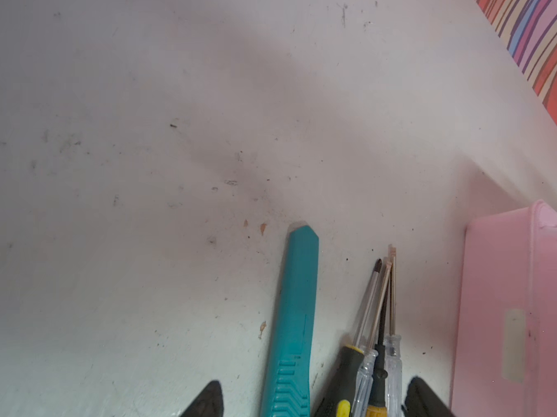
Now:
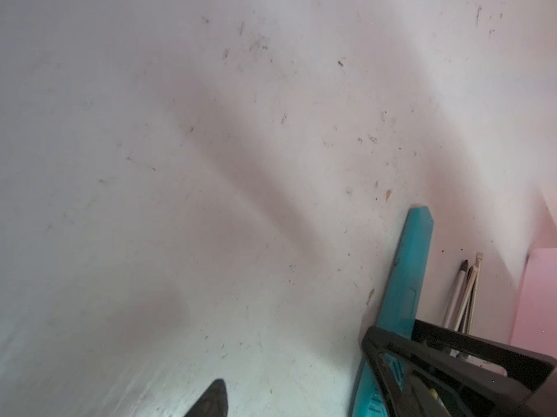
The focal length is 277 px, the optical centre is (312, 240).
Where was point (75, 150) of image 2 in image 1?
out of view
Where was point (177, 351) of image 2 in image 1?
out of view
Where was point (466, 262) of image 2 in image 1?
[379, 261]
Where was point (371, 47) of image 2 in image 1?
[209, 96]
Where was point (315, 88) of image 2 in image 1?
[147, 159]
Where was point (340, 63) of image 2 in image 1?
[173, 126]
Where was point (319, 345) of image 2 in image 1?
hidden
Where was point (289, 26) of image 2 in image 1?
[102, 113]
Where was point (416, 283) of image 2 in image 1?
[305, 305]
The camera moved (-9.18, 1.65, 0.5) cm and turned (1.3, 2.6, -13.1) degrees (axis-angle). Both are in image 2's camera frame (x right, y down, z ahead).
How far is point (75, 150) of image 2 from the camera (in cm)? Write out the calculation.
Same point in image 1: out of view, so can't triangulate
Depth by eye ≈ 9.5 cm
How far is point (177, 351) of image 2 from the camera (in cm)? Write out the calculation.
Same point in image 1: out of view, so can't triangulate
Depth by eye ≈ 11.4 cm
